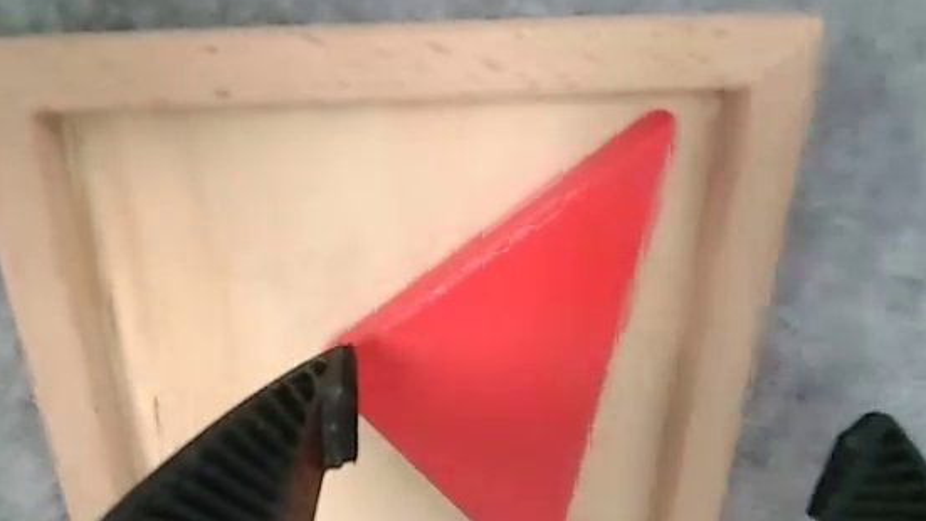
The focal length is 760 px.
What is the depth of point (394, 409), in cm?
13.2
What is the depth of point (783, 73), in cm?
11.3
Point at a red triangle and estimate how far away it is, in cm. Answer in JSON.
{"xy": [520, 355], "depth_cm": 13.0}
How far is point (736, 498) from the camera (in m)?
0.163
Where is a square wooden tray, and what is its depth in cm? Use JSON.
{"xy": [17, 271], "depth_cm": 11.7}
